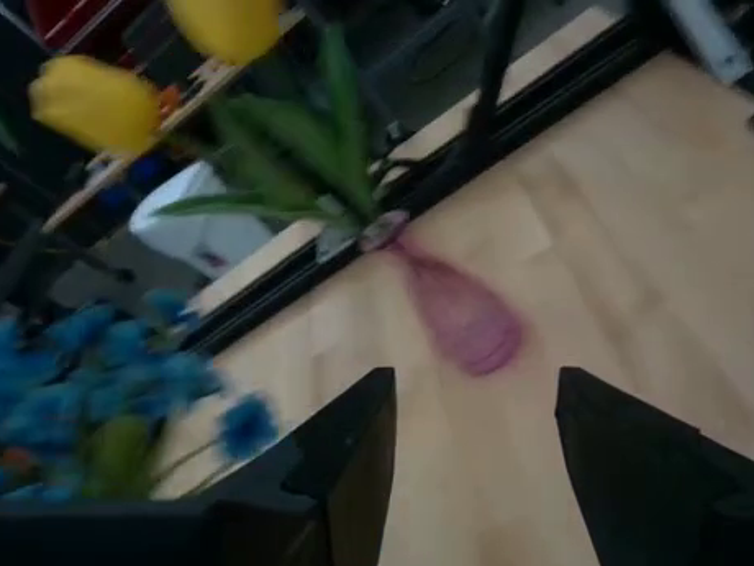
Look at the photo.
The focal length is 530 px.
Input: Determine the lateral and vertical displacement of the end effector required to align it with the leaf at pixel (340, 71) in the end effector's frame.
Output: left 61 mm, up 73 mm
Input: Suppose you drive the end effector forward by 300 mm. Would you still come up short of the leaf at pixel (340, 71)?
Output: no
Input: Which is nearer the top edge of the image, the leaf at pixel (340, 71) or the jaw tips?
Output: the leaf at pixel (340, 71)
